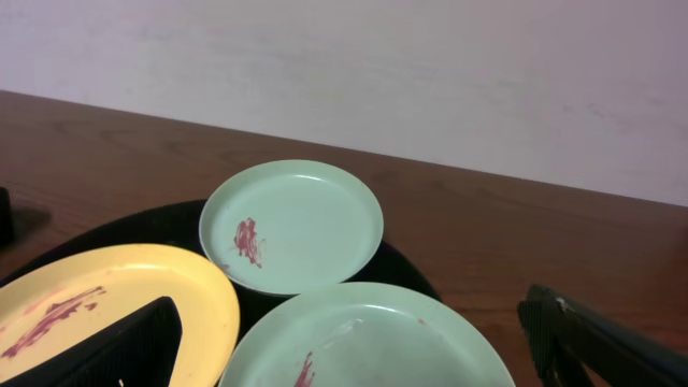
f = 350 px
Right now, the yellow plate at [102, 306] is 267mm from the gripper tips.
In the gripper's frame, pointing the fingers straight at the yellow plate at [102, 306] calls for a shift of 190mm to the left and 126mm down.
